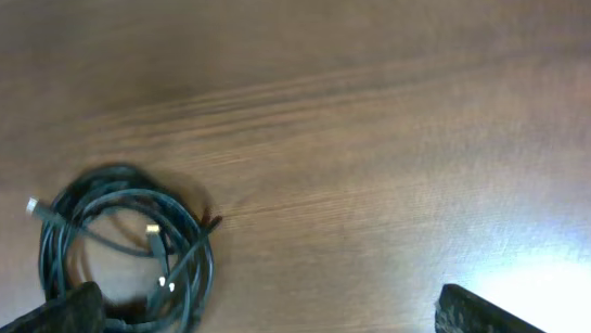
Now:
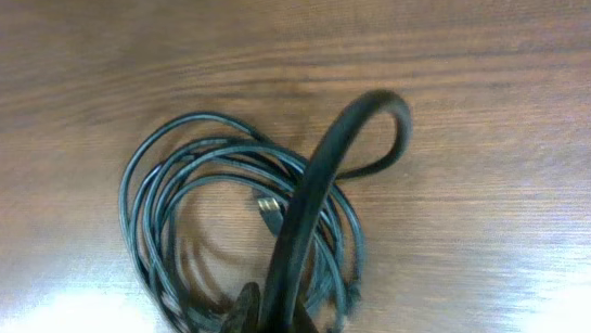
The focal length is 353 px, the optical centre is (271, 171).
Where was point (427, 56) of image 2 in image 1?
[239, 106]
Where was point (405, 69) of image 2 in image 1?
[224, 117]
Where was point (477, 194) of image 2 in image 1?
[284, 205]
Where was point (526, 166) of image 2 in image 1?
[314, 180]
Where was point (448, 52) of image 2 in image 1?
[253, 102]
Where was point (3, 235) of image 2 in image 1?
out of view
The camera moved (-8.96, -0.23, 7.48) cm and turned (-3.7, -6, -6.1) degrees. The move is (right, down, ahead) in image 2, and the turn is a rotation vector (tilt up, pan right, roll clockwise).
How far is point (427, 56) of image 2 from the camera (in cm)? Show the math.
Same point in image 1: (239, 106)
Lens distortion: small
Without the rotation = (239, 106) rotated by (3.7, 6, 6.1) degrees = (284, 81)
Shift in x = 284 - 427 = -143 px
Pixels from centre = 284 - 271 = 13 px
Depth = (focal length · move right - pixels from centre · move ahead) / shift = (353 · (-8.96) - 13 · 7.48) / (-143) = (-3162.88 - 97.24) / (-143) = -3260.12 / (-143) = 22.8 cm
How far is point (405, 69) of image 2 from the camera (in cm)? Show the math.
Same point in image 1: (224, 117)
Lens distortion: small
Without the rotation = (224, 117) rotated by (3.7, 6, 6.1) degrees = (268, 91)
Shift in x = 268 - 405 = -137 px
Pixels from centre = 268 - 271 = -3 px
Depth = (focal length · move right - pixels from centre · move ahead) / shift = (353 · (-8.96) - (-3) · 7.48) / (-137) = (-3162.88 - (-22.44)) / (-137) = -3140.44 / (-137) = 22.9 cm
